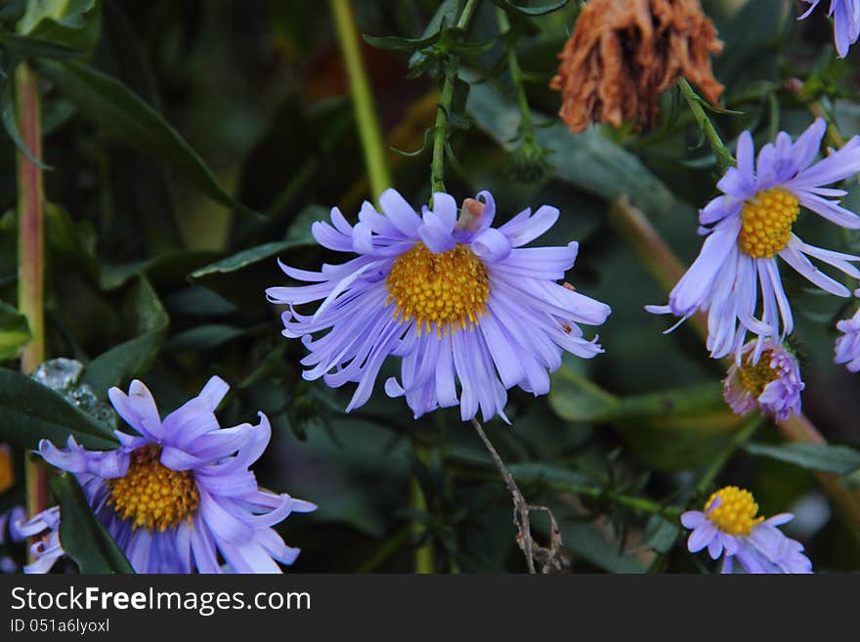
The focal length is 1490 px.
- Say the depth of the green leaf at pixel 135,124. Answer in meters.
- About 0.210 m
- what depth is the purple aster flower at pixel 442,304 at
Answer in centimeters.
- About 17.9 cm
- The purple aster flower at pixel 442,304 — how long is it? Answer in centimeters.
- About 4.1 cm
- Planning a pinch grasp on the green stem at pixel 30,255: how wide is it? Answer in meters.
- About 0.003 m
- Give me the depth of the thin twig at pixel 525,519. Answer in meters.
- About 0.175 m
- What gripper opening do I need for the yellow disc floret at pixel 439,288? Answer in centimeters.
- About 1.2 cm
